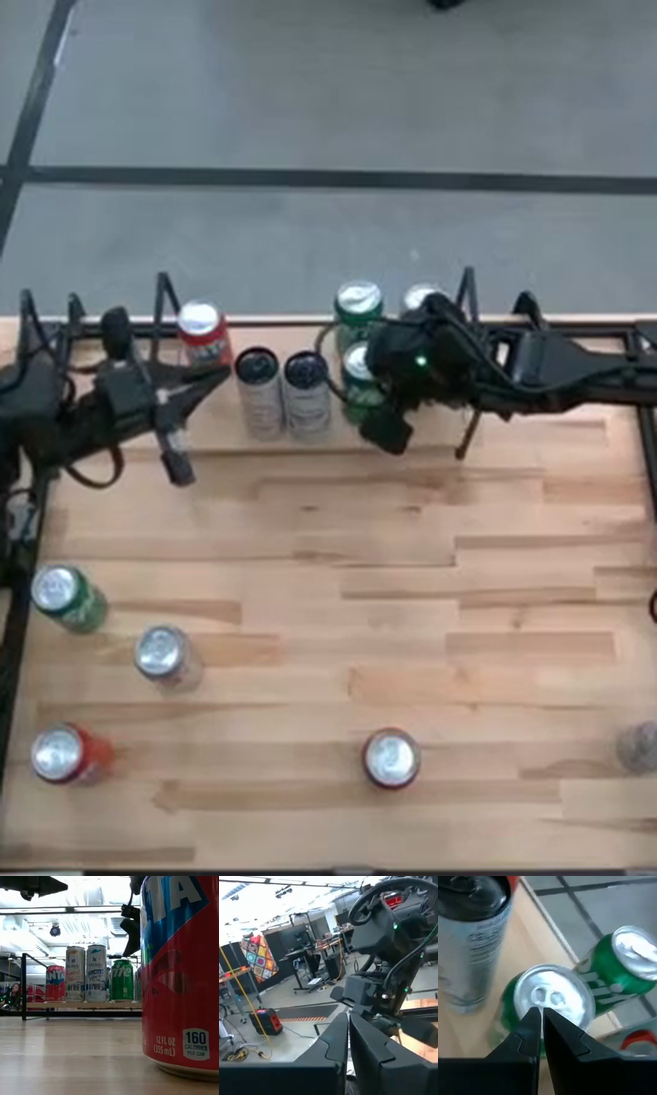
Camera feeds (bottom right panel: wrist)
d(the surface at (606, 990), the green can located at (545, 998)): 95 mm
d(the surface at (530, 1022), the surface at (577, 898)): 1937 mm
d(the surface at (606, 978), the surface at (611, 942)): 32 mm
d(the surface at (526, 947), the surface at (624, 1019)): 1264 mm
